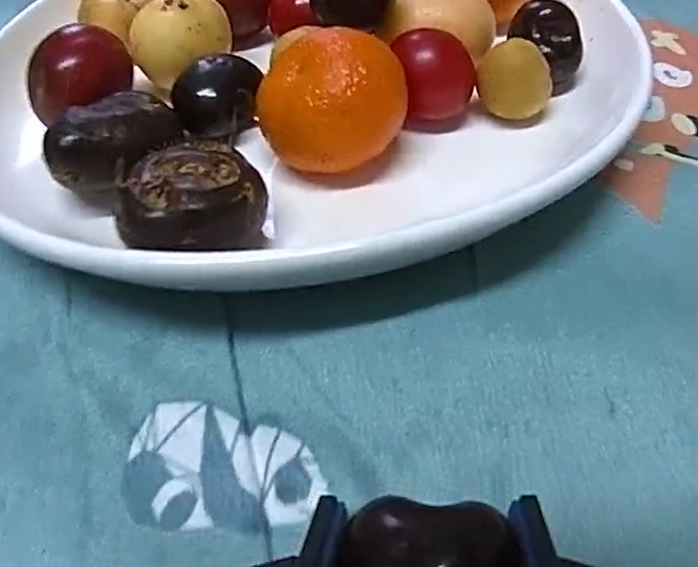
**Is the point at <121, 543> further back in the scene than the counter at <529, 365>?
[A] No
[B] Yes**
[A] No

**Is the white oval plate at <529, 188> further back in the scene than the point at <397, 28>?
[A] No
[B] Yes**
[A] No

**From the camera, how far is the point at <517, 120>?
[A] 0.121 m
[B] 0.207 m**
[B] 0.207 m

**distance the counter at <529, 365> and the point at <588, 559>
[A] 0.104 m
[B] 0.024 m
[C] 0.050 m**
[C] 0.050 m

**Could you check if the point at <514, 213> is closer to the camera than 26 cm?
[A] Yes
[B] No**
[A] Yes

